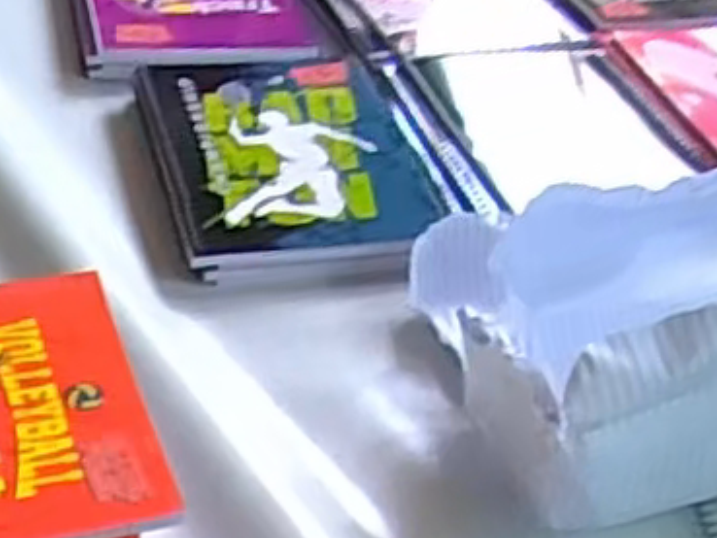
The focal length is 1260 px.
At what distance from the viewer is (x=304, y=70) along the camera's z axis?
32.72 inches

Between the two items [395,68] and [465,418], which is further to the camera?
[395,68]

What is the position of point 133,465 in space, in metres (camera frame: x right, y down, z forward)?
(-0.090, 0.078, 0.496)

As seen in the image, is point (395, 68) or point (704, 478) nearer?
point (704, 478)

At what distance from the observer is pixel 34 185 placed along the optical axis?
0.72 meters

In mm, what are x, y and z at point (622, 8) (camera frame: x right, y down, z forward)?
(204, -202, 1005)

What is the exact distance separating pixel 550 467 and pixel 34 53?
19.91 inches

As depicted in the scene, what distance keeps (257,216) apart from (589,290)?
18.3cm

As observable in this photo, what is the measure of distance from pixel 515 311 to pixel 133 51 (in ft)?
1.11

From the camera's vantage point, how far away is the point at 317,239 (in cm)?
69.0

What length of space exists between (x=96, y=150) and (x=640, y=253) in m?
0.32

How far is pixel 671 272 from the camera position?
27.36 inches

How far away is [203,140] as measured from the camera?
752 millimetres

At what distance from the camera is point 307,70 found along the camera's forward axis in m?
0.83

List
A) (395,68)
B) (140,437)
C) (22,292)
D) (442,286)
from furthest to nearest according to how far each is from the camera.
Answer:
1. (395,68)
2. (442,286)
3. (22,292)
4. (140,437)

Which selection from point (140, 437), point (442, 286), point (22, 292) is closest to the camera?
point (140, 437)

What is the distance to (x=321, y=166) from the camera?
0.74m

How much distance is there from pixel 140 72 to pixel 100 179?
98 mm

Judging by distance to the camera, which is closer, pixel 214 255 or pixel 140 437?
pixel 140 437

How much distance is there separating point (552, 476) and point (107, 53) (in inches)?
17.88

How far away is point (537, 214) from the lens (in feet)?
2.14

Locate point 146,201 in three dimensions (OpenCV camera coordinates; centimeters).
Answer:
(-12.1, -3.9, 71.6)

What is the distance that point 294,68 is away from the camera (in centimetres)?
83.6
